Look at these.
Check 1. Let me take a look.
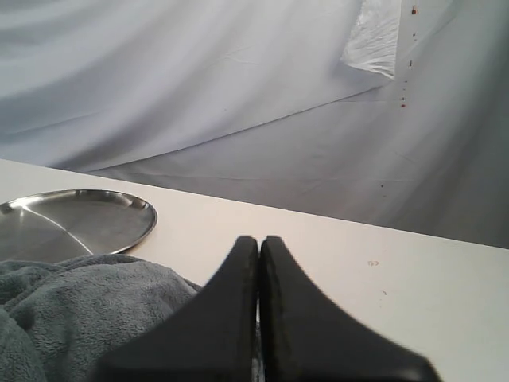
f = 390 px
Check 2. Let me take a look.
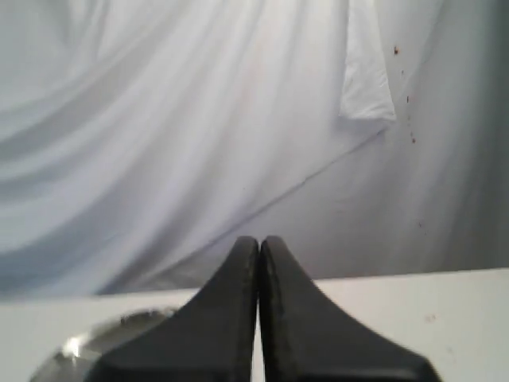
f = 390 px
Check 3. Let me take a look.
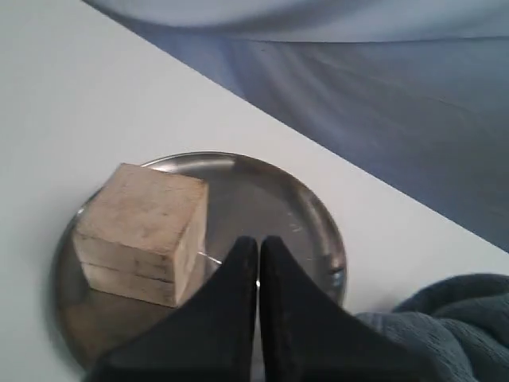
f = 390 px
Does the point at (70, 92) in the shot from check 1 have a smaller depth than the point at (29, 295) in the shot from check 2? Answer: Yes
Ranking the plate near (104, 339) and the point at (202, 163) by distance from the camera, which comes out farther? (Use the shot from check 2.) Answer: The point at (202, 163)
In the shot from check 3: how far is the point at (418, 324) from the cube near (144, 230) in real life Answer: 7.9 inches
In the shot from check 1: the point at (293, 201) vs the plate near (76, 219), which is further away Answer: The point at (293, 201)
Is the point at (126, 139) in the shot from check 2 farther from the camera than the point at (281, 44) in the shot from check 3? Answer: Yes
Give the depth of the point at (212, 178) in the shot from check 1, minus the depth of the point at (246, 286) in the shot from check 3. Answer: 47.9 inches
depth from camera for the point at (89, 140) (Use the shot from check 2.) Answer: 51.0 inches
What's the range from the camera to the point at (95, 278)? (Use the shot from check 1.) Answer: 12.6 inches
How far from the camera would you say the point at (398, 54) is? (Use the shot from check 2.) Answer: 43.4 inches
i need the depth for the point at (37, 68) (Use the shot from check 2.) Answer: 49.6 inches
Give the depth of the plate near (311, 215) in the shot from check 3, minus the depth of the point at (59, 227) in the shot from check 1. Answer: -7.5 inches
